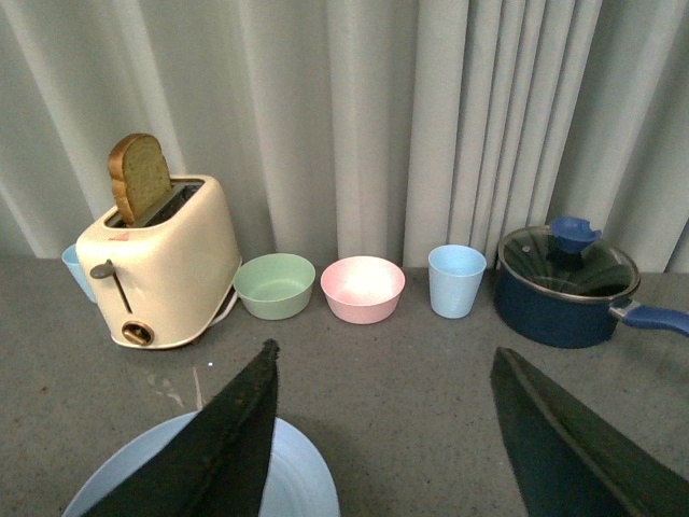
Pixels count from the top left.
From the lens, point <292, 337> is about 56.4 centimeters away.
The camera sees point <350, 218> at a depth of 64.6 centimeters.
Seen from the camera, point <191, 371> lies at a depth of 52.2 centimeters.
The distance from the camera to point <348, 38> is 49.9 centimeters.
